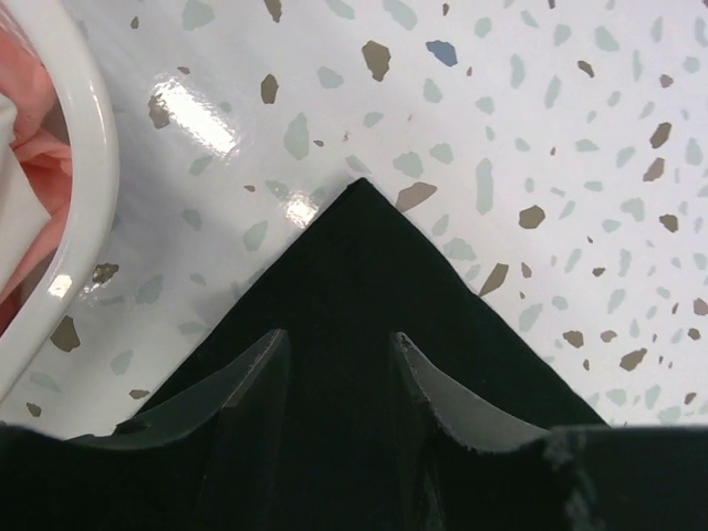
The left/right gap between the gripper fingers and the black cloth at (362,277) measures 0.9 centimeters to the right.
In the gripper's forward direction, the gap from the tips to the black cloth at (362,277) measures 7.3 centimeters.
